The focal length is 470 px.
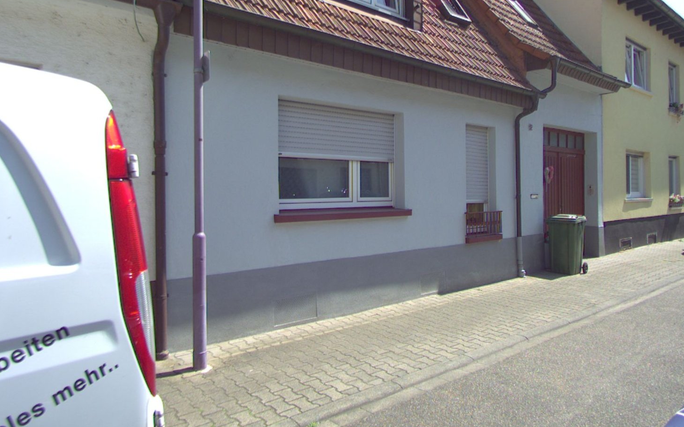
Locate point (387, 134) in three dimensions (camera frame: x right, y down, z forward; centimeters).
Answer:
(64, -109, 666)

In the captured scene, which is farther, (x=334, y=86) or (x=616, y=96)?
(x=616, y=96)

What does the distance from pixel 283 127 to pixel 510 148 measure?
4761mm

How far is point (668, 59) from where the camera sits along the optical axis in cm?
1425

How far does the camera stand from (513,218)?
857 cm

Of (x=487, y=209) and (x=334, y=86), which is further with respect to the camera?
(x=487, y=209)

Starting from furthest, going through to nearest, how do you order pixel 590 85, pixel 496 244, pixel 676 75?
pixel 676 75, pixel 590 85, pixel 496 244

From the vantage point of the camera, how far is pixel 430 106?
6982 mm

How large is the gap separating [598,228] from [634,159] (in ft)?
13.2

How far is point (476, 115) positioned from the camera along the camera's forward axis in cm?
774

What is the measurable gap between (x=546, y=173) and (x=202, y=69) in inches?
320

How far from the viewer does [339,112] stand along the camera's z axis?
19.8 feet

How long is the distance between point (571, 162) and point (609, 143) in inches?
57.7

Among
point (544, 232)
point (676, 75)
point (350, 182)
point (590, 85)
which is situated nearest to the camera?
point (350, 182)

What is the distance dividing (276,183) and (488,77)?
3923 millimetres

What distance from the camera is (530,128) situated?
8953 millimetres

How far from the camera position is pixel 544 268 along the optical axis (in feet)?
30.7

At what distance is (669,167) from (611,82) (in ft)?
19.0

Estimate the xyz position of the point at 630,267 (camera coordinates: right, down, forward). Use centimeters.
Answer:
(569, 102, 965)

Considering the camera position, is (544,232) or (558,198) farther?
(558,198)

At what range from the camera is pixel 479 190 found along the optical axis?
8126mm

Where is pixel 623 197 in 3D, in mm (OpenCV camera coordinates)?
(6981, -385, 12029)

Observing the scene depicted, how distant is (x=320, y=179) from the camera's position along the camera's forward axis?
6276 millimetres
